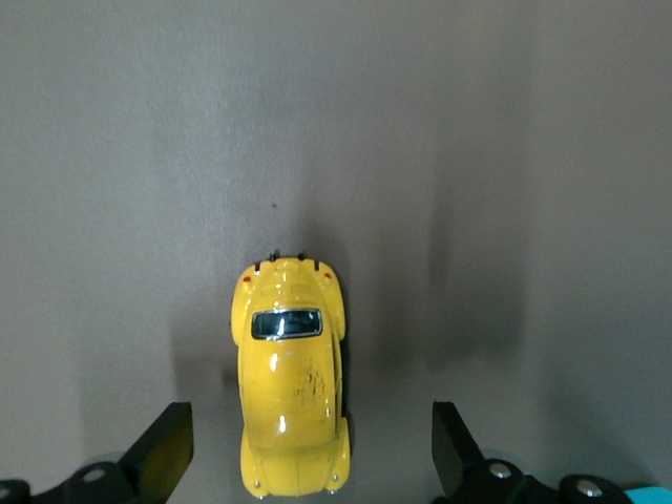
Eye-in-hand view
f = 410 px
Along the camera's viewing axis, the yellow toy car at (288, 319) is fifteen centimetres out.
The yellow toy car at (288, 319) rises four centimetres from the tabletop.
